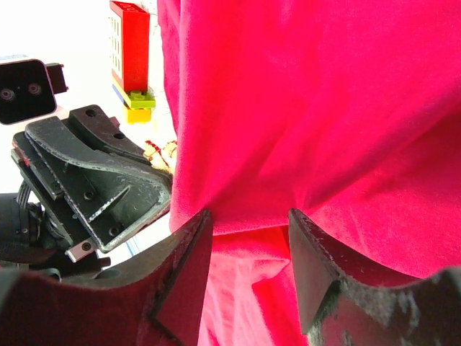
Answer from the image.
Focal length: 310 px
what is distance of the cloth at 361,108 to the camera
I need it in inches.

5.2

need to line the fingers up with the red toy block at 128,16, which way, left or right?

left

So is the cloth at 361,108 left of the fingers, or right of them?

right

would 16 in of forward travel leave the gripper short of the red toy block at 128,16
(Y/N)

N

